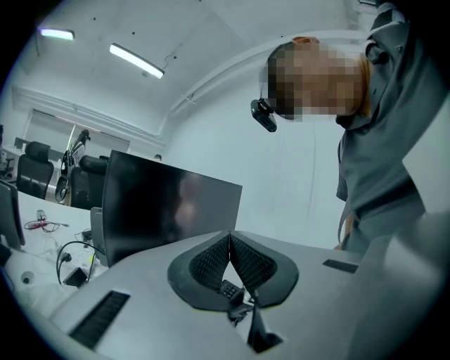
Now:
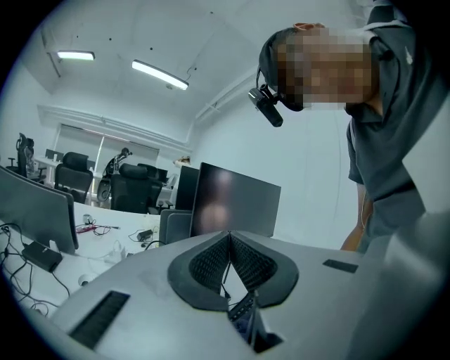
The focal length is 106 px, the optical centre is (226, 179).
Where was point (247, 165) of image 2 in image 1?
[217, 161]
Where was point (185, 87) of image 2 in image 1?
[160, 75]
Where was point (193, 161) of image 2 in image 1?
[164, 156]
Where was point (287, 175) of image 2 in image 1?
[256, 173]
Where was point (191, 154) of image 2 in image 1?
[164, 148]
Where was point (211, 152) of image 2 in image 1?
[184, 146]
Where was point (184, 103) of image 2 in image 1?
[160, 93]
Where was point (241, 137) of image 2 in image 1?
[213, 131]
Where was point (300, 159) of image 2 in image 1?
[271, 156]
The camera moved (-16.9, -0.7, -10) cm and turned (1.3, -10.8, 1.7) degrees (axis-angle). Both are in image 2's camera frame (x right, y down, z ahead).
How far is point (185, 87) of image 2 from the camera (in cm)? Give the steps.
Same point in image 1: (160, 75)
Lens distortion: too large to triangulate
Estimated depth ~ 151.4 cm
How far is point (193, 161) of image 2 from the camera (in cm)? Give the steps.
Same point in image 1: (164, 156)
Lens distortion: too large to triangulate
Estimated depth ~ 292.4 cm
